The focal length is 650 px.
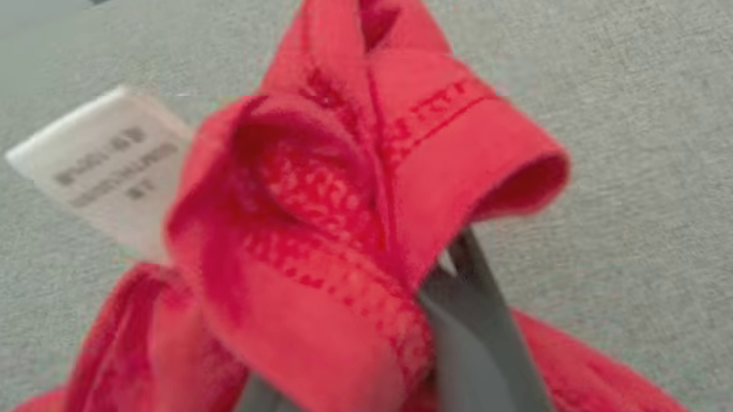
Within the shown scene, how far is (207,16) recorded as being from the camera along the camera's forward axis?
34.7 centimetres

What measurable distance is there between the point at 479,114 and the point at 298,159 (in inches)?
1.18

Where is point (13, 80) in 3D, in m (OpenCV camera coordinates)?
(-0.206, -0.073, 0.372)

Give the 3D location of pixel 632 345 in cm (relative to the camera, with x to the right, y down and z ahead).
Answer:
(7.6, 3.9, 18.7)

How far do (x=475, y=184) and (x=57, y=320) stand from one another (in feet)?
0.701

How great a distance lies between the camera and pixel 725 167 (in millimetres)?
206

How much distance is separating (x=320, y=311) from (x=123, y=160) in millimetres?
49

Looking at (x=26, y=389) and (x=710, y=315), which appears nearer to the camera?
(x=710, y=315)

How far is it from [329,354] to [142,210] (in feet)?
0.184

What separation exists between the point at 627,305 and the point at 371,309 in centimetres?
13.6

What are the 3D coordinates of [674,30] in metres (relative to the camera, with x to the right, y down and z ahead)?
(0.118, -0.067, 0.241)

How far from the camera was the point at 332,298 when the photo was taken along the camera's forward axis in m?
0.083

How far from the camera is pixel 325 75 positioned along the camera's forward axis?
10.5 centimetres

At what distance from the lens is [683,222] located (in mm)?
200

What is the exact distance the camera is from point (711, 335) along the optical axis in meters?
0.182

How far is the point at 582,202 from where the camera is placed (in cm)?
21.3

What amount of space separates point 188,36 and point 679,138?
24.7cm

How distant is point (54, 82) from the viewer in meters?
0.356

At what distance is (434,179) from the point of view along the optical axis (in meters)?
0.096
